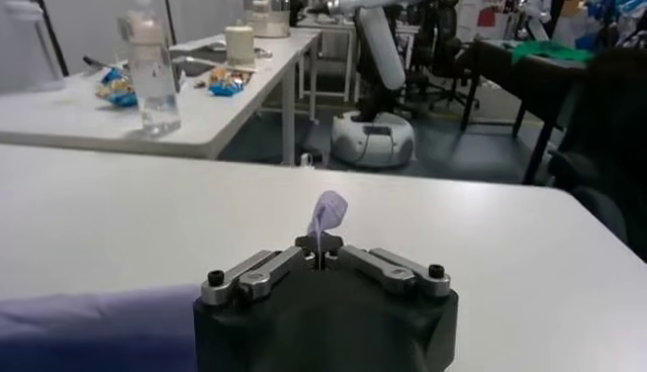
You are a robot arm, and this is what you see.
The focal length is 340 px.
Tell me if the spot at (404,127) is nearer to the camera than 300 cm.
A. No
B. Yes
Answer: B. Yes
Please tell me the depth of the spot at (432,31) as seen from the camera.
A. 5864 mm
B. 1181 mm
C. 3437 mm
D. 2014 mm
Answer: C. 3437 mm
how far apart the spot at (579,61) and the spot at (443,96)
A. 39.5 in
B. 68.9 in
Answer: B. 68.9 in
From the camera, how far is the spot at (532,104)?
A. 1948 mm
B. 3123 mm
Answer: A. 1948 mm
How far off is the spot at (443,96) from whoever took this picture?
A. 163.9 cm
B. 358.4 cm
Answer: B. 358.4 cm
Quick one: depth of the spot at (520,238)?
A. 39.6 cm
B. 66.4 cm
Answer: A. 39.6 cm
